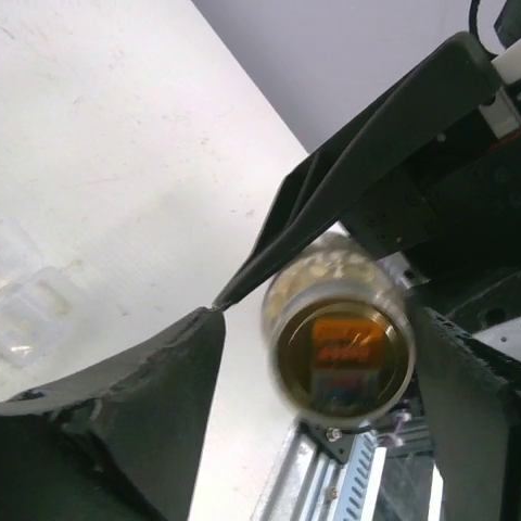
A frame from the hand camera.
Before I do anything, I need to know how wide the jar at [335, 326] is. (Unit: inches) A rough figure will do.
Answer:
2 in
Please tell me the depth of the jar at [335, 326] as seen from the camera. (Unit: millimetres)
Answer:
112 mm
